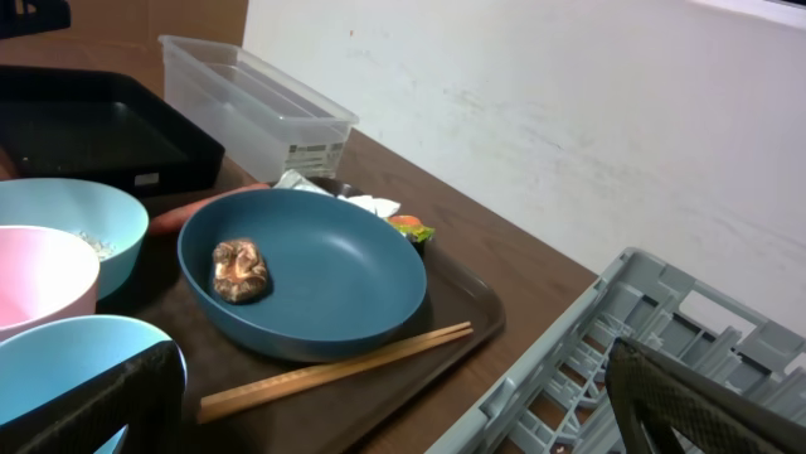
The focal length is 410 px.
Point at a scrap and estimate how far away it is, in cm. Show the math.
Position in the image: (239, 267)
Endpoints: (214, 271), (267, 271)
Apparent size = 267 - 214 = 53 px
True size ≈ 4.1 cm
Distance from the camera = focal length × true size / apparent size = 410 × 4.1 / 53 = 31.7 cm
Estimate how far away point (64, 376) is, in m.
0.180
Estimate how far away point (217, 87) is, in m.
0.512
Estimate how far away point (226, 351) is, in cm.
28.7
